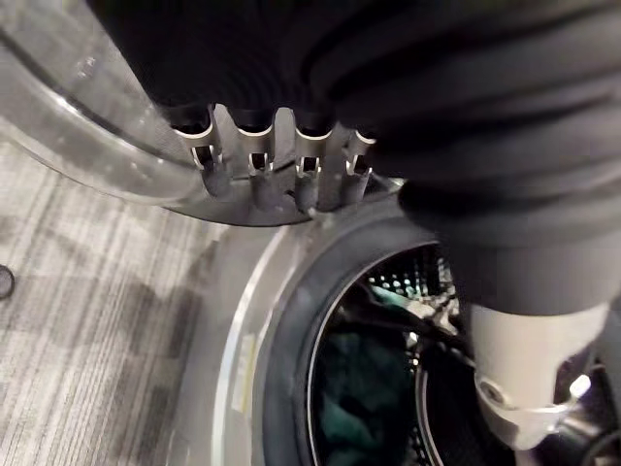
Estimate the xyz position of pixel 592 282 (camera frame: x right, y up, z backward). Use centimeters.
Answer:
(5.6, -0.8, -5.8)

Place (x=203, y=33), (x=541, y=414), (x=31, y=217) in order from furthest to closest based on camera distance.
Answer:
(x=31, y=217) → (x=541, y=414) → (x=203, y=33)

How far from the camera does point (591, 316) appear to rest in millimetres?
67

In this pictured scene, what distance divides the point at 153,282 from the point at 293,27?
0.620 metres

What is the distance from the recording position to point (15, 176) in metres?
0.488

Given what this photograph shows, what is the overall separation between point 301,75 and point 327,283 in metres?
0.304

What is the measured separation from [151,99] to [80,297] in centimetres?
56.5

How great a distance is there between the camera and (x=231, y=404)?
37.4 centimetres

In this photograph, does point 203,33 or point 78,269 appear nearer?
point 203,33

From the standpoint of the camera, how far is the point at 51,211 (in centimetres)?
50.7

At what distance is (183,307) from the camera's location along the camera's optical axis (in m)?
0.597

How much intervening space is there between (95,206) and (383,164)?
645 mm

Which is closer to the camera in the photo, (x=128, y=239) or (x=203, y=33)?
(x=203, y=33)

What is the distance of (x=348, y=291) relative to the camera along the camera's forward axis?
1.161 ft

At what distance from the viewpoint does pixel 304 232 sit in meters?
0.363

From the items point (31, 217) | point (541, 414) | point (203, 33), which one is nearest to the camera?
point (203, 33)

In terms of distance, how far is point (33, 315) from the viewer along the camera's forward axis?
461 millimetres

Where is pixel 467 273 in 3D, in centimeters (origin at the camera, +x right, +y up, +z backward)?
(3.7, -0.7, -7.1)

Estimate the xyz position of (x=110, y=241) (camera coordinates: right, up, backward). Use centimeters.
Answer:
(-38.3, 0.6, -54.8)

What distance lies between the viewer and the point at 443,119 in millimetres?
49

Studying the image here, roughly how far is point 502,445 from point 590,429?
0.060 meters

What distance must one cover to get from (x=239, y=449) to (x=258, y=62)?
397 millimetres

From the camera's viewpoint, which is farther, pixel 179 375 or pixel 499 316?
pixel 179 375
